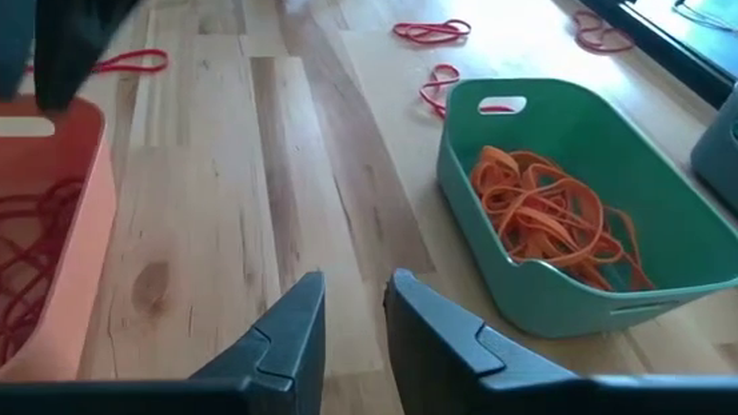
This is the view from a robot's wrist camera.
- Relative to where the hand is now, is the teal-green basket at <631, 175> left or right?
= right
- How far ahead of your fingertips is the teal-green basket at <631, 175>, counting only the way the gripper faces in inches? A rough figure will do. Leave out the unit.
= 6
